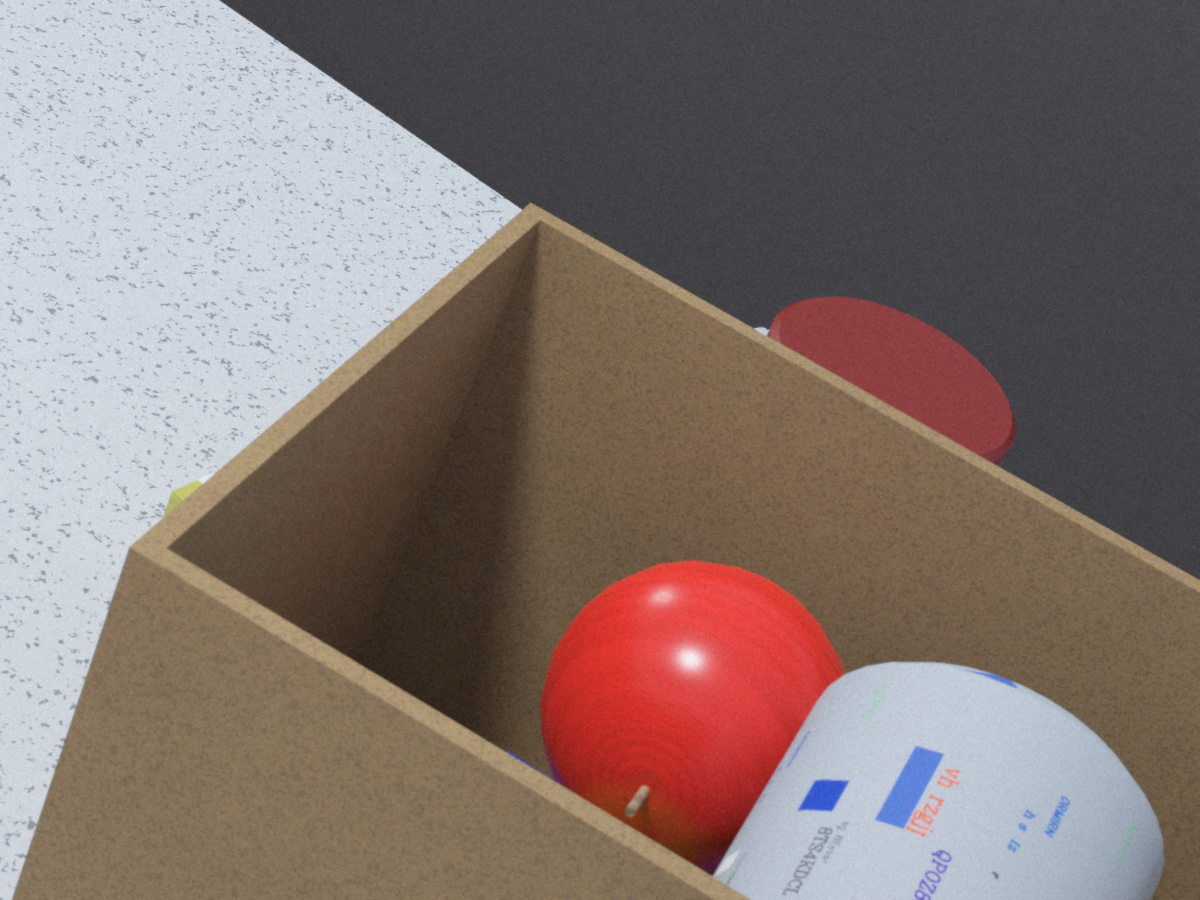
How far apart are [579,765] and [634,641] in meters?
0.03

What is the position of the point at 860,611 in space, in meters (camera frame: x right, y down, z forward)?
(0.070, 0.043, 0.675)

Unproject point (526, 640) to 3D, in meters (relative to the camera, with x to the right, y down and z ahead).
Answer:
(-0.021, 0.055, 0.722)

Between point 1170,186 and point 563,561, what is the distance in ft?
1.79

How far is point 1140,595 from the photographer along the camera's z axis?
640 millimetres

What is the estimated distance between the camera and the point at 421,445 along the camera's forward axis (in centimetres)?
67.4

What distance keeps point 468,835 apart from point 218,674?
0.06 metres

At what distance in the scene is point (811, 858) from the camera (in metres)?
0.52

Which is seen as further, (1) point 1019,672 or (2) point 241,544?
(1) point 1019,672

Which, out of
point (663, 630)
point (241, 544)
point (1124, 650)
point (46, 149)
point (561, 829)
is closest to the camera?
point (561, 829)

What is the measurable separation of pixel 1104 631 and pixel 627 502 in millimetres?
133

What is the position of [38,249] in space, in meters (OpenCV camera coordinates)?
(-0.194, -0.069, 0.868)

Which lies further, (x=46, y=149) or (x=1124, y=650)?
(x=46, y=149)

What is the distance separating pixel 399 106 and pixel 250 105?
38.0 centimetres

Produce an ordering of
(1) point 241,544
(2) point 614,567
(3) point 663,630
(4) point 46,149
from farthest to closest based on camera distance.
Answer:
(4) point 46,149 → (2) point 614,567 → (3) point 663,630 → (1) point 241,544

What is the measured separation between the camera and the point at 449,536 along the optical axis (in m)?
0.72

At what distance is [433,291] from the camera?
0.61 metres

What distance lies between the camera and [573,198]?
1.33 meters

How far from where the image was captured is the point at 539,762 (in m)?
0.74

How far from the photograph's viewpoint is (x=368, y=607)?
724mm

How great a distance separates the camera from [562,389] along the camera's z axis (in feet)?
2.23

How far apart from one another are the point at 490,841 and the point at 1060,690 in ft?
0.71
